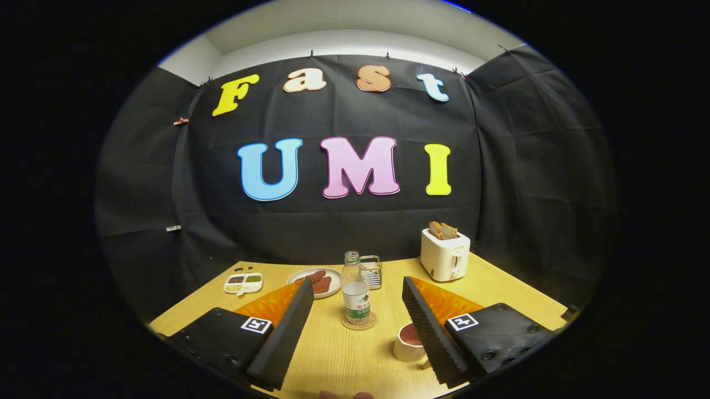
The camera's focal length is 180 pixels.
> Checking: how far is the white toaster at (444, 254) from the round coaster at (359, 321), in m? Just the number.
0.335
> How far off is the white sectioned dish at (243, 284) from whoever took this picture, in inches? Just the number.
19.6
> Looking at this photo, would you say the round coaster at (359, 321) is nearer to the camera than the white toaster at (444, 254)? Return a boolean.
True
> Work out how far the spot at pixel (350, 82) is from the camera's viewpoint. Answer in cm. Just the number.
74.4
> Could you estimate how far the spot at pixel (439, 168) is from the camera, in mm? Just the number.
856
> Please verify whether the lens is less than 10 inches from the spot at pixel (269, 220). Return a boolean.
False
